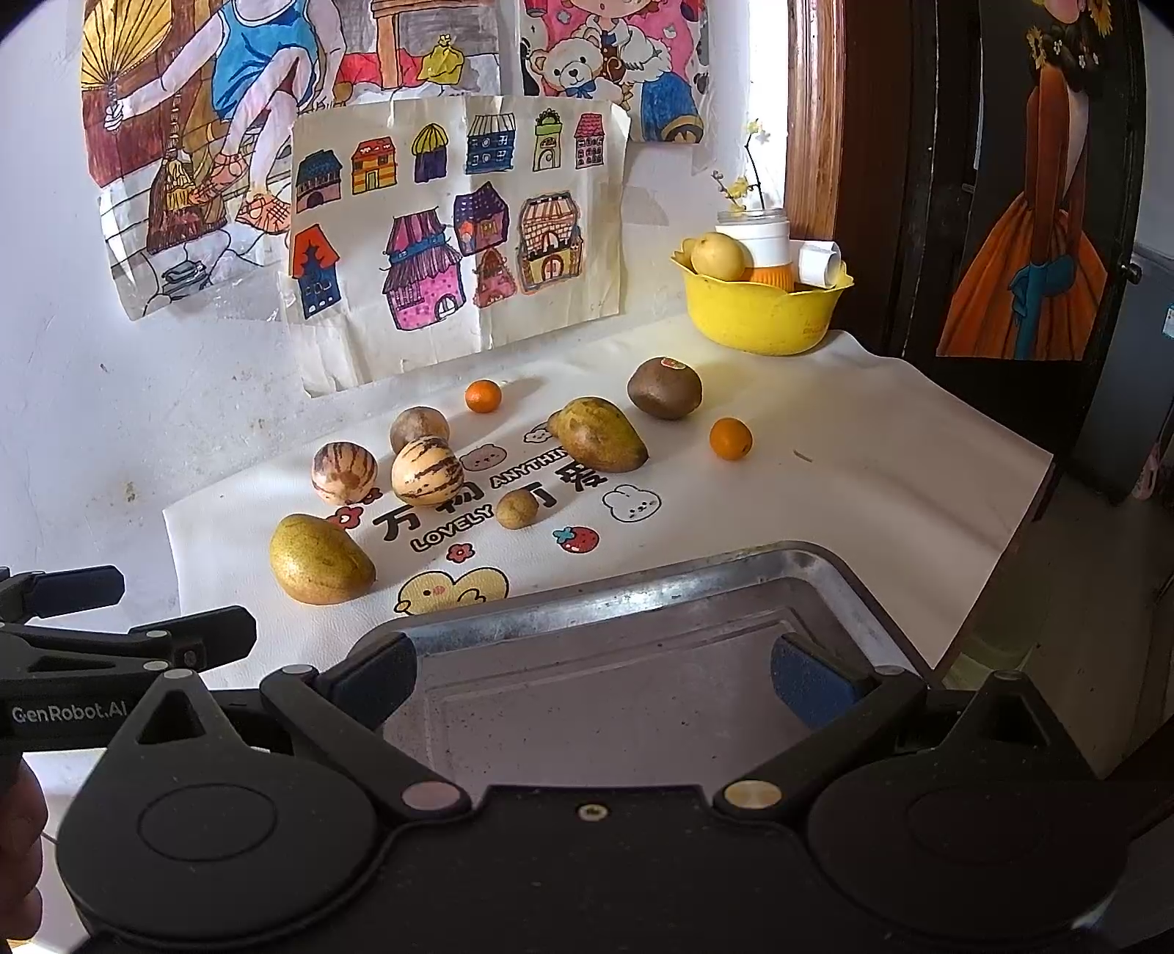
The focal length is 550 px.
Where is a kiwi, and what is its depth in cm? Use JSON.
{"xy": [664, 388], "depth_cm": 46.2}
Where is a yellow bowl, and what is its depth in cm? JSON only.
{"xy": [763, 312], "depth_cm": 52.5}
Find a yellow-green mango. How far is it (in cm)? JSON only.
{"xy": [321, 559], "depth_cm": 29.8}
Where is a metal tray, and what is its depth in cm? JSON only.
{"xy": [660, 587], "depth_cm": 32.2}
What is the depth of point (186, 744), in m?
0.054
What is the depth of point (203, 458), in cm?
41.4
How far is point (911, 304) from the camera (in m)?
0.741
